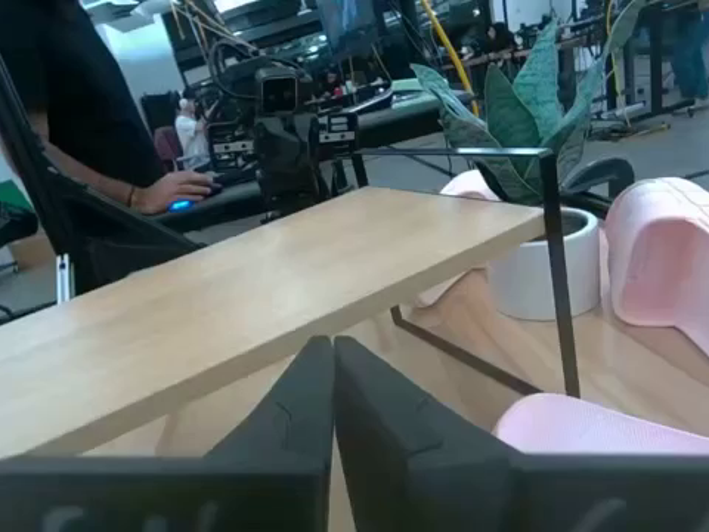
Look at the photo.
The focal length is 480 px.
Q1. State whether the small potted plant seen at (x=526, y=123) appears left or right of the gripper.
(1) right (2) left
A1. 1

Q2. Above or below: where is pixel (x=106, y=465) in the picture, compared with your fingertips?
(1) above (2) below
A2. 2

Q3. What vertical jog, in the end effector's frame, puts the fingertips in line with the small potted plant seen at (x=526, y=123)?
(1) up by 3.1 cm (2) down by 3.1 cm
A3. 1

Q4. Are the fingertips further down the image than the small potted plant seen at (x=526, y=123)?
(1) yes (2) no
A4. 1

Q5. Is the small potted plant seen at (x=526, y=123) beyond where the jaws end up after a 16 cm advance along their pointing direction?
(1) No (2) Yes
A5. 2

